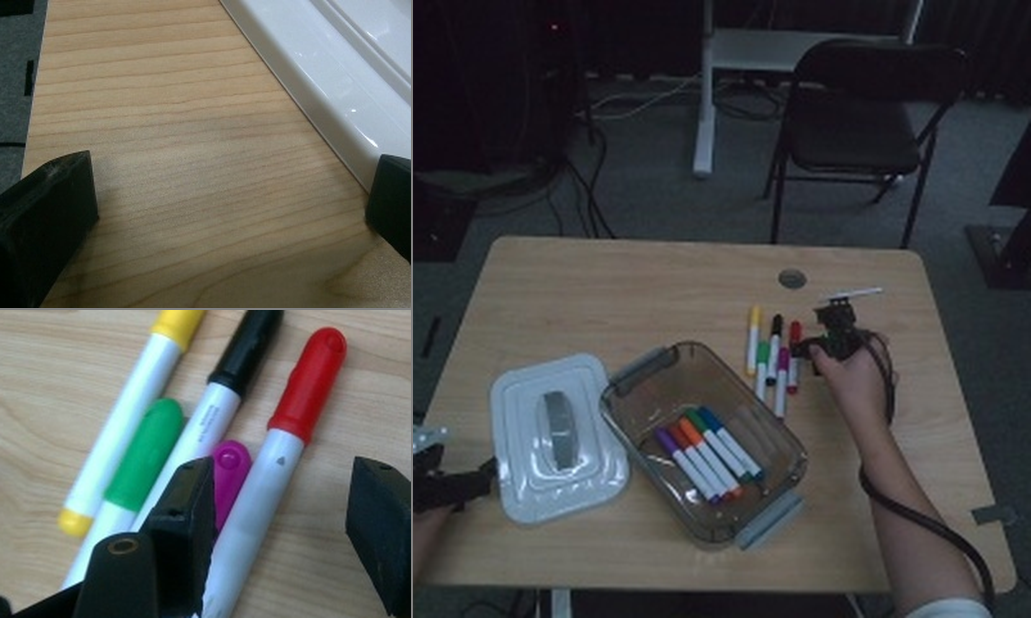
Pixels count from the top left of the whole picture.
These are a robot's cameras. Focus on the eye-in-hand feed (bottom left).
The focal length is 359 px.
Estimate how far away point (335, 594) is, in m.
0.123
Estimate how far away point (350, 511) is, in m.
0.102
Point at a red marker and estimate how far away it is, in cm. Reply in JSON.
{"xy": [286, 439], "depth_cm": 12.7}
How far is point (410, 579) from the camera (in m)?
0.074
